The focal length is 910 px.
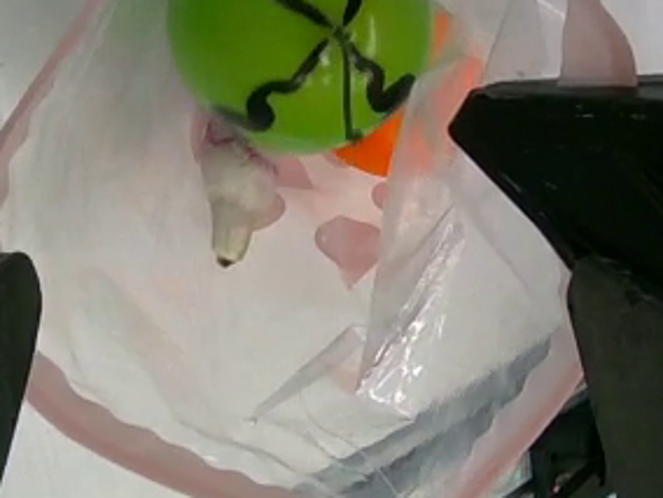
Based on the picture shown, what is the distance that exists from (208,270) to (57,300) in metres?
0.064

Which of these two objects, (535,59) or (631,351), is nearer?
(631,351)

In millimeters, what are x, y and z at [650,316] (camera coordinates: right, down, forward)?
(40, 8, 117)

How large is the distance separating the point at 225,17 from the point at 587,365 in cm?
16.2

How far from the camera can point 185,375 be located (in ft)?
1.299

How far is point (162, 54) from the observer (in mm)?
348

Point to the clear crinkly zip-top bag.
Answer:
(155,358)

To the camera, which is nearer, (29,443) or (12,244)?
(12,244)

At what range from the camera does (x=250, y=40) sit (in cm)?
26.0

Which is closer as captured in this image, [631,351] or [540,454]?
[631,351]

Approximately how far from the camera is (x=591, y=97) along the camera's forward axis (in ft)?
0.535

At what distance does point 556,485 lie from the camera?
555 mm

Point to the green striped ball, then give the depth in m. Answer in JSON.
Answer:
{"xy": [295, 24], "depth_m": 0.257}

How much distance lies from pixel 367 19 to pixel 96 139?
0.446ft

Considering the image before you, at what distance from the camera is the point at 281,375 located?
42.1 cm

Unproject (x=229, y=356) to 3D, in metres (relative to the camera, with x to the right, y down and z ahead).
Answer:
(-0.045, 0.046, 0.405)

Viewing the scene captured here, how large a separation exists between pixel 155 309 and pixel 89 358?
0.106 ft

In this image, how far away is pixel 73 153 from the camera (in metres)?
0.345

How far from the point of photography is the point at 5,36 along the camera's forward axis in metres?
0.321
